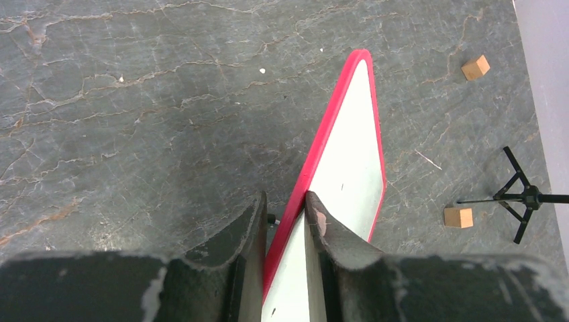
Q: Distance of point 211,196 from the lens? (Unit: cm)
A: 32.4
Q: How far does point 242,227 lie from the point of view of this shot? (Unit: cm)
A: 9.5
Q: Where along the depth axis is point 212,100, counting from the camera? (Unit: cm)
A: 33.4
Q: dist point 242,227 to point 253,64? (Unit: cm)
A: 30.0
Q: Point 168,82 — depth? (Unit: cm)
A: 31.5
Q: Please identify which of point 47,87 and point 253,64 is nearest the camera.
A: point 47,87
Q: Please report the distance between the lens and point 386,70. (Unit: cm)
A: 45.3
